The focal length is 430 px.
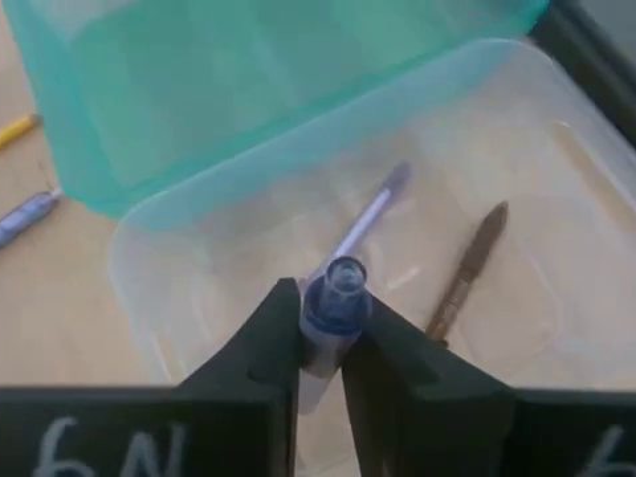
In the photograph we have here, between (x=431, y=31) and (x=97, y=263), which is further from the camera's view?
(x=431, y=31)

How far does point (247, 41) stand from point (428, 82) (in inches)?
4.97

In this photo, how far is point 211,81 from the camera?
0.910ft

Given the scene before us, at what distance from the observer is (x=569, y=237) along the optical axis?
0.252m

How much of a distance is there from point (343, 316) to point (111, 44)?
0.292 m

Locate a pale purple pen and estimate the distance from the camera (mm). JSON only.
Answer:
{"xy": [369, 217], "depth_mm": 250}

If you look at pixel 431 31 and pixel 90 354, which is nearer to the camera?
pixel 90 354

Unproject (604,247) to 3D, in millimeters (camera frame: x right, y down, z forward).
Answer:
(155, 5, 250)

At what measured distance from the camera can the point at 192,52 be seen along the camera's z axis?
283 millimetres

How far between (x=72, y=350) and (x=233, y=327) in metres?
0.092

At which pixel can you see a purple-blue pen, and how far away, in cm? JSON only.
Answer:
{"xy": [333, 294], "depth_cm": 7.8}

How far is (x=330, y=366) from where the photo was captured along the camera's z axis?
9.1 cm

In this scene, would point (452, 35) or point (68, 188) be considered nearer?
point (68, 188)

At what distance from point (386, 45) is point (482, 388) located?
27.2cm

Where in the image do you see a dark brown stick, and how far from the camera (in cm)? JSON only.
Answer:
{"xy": [465, 269], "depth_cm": 24.2}

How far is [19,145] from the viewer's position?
262mm

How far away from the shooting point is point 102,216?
0.250 meters

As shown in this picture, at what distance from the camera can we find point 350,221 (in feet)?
0.826

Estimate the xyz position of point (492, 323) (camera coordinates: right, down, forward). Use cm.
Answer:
(9.1, 4.5, 23.8)

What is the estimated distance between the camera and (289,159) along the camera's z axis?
248 mm
